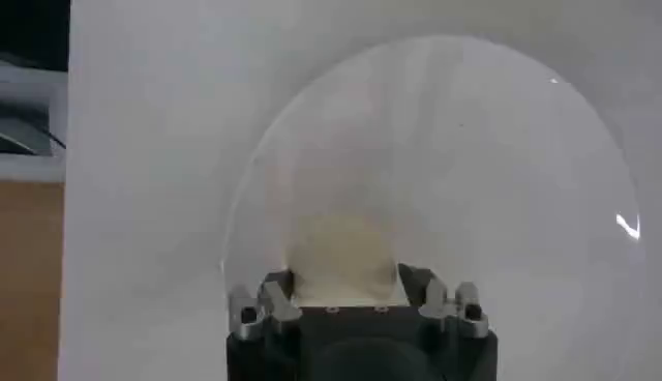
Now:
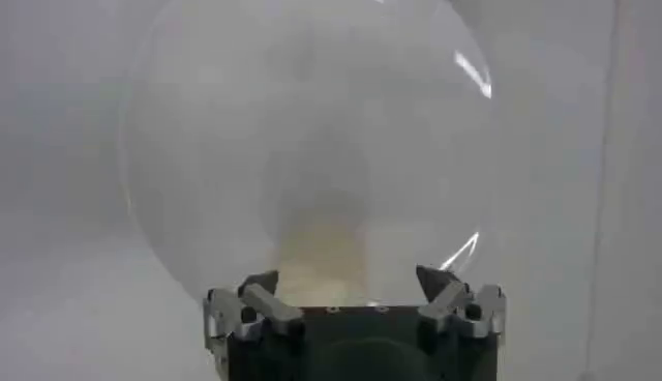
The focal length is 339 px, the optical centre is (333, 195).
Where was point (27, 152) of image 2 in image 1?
[131, 275]
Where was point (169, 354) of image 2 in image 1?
out of view
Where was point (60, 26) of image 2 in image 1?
[168, 145]
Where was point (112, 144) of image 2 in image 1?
[211, 263]
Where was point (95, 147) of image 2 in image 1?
[195, 267]
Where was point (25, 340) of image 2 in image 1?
out of view
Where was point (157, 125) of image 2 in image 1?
[259, 246]
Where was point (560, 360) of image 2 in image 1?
out of view
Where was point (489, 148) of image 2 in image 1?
[629, 253]
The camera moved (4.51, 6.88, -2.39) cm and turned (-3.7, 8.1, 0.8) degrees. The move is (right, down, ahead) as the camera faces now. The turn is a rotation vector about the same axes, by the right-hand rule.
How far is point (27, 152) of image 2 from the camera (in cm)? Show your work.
Match in image 1: (131, 275)
Lens distortion: small
With the camera's turn undone = (131, 275) rotated by (3.7, -8.1, -0.8) degrees = (64, 263)
Disparity in y = 263 - 152 = 111 px
Pixels from centre = 263 - 195 = 68 px
Depth = (focal length * move down - pixels from centre * move ahead) / disparity = (339 * 6.88 - 68 * (-2.39)) / 111 = (2332.32 - (-162.52)) / 111 = 2494.84 / 111 = 22.5 cm
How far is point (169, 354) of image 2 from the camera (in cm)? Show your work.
Match in image 1: out of view, so can't triangulate
Depth ~ 25.5 cm
